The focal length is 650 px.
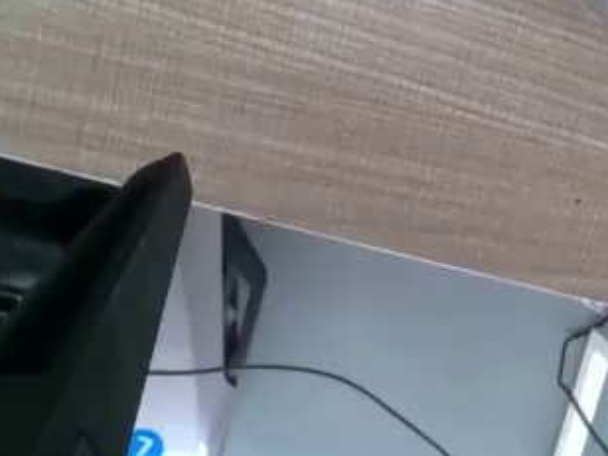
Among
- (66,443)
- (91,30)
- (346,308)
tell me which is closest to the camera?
(66,443)

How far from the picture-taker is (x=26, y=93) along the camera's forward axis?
9.63 inches

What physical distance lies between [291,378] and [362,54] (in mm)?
963

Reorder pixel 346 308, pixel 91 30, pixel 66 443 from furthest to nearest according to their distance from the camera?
1. pixel 346 308
2. pixel 91 30
3. pixel 66 443

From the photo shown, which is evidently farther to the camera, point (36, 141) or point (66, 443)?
point (36, 141)

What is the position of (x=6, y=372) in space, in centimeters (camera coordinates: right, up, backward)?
(-3.4, -1.7, -8.0)

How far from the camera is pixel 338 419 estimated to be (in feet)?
3.813

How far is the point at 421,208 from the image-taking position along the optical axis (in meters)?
0.254

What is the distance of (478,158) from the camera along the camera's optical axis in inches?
9.85

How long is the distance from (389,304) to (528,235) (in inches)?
34.32

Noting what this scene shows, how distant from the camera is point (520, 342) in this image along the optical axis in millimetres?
1151

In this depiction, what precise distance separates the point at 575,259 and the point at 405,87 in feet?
0.339

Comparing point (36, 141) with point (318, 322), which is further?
point (318, 322)

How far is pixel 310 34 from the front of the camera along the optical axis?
24.0 cm

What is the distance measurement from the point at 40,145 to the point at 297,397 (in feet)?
3.169

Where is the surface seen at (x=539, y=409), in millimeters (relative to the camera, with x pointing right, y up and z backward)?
(448, -345, -1179)

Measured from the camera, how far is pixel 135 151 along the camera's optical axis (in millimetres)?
249

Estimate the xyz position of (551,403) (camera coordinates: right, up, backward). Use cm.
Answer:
(47.0, -33.4, -117.7)

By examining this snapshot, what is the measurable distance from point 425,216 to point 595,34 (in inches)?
3.92

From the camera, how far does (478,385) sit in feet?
3.809

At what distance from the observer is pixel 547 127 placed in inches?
9.75

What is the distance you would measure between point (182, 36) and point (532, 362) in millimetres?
1082

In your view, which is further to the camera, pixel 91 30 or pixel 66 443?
pixel 91 30
